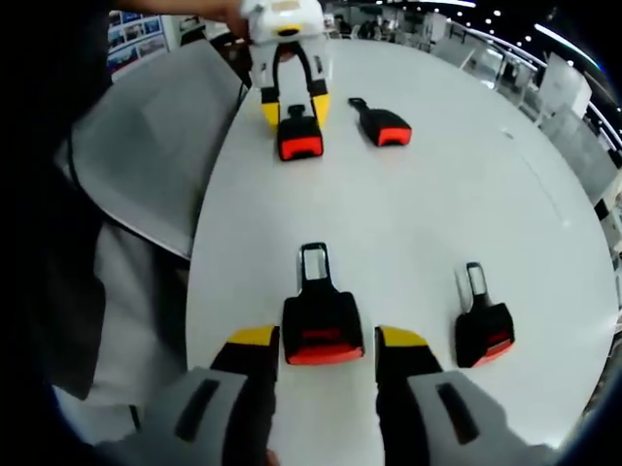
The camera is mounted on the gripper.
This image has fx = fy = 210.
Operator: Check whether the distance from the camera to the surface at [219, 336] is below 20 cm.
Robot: yes
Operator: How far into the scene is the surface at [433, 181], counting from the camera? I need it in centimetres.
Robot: 19.8 cm
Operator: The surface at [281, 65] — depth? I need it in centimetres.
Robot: 49.0 cm
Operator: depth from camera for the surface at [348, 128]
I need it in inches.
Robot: 9.8 in
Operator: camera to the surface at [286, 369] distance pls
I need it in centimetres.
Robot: 12.0 cm
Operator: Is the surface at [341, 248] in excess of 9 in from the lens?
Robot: no
